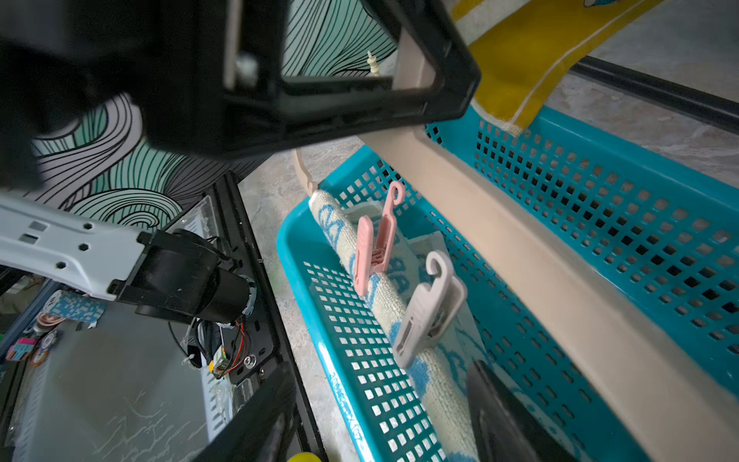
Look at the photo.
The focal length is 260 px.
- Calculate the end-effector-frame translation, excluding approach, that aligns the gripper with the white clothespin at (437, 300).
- right by 25 mm / up by 13 mm
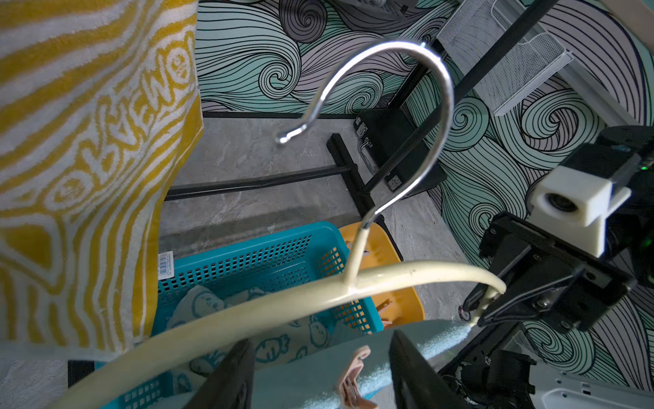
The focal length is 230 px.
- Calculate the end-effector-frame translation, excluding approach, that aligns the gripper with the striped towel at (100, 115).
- left by 149 mm / up by 71 mm
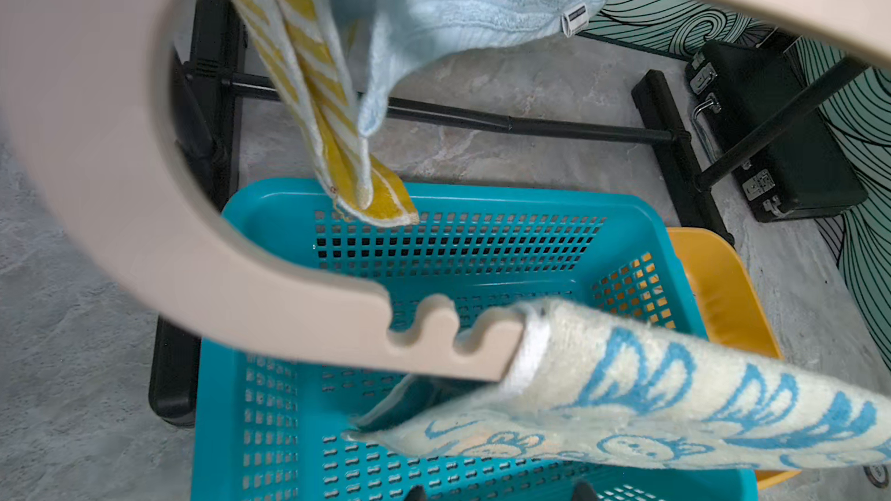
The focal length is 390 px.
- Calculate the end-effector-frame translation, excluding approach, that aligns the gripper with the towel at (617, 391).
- right by 32 mm / up by 13 mm
